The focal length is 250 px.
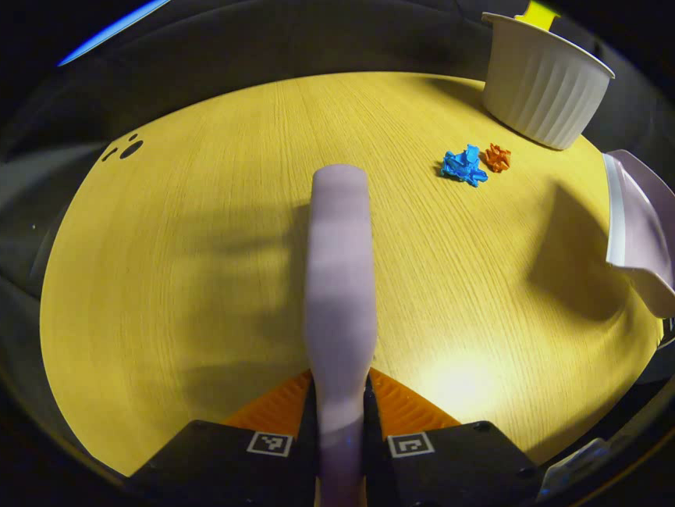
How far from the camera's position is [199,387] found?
0.131 metres

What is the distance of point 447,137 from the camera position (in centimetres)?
25.3

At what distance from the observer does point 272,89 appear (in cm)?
34.8

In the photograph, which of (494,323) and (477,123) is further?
(477,123)

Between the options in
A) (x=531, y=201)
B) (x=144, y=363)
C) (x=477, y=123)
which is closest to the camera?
(x=144, y=363)

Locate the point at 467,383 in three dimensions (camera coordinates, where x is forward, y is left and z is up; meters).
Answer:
(0.127, -0.085, -0.096)

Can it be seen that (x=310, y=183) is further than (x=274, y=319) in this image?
Yes

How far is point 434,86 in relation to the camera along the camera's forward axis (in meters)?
0.340

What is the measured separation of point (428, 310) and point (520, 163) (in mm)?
253

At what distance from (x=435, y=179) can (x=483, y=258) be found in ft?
0.319

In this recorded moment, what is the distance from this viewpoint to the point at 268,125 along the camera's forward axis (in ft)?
0.907

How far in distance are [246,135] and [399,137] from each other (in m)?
0.186

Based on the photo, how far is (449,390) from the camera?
0.414 feet

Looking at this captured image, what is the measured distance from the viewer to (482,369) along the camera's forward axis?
0.130 metres

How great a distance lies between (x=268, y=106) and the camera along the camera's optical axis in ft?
1.012

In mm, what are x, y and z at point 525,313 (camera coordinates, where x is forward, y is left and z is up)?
(146, -144, -51)

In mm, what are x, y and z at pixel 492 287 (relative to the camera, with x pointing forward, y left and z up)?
(160, -115, -28)

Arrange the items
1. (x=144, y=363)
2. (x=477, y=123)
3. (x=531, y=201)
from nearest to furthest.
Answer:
(x=144, y=363) < (x=531, y=201) < (x=477, y=123)

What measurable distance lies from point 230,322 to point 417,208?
176 mm

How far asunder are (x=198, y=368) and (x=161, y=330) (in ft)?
0.160

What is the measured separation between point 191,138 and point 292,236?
0.266m

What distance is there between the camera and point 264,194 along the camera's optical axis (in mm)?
213

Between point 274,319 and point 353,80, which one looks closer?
point 274,319
